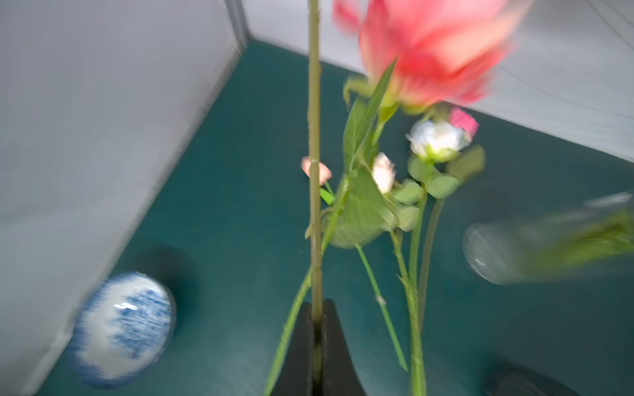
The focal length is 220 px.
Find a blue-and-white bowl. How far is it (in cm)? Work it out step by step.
Pixel: (124, 326)
Endpoints: (84, 303), (156, 360)
Apparent size = √((156 − 84)² + (360 − 303)²) = 92 px
Actual size ≈ 11.9 cm
Depth = focal length × actual size ÷ apparent size = 220 × 11.9 ÷ 92 = 28.5 cm
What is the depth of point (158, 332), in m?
0.304
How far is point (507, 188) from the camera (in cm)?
40.4
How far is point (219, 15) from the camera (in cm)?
44.4
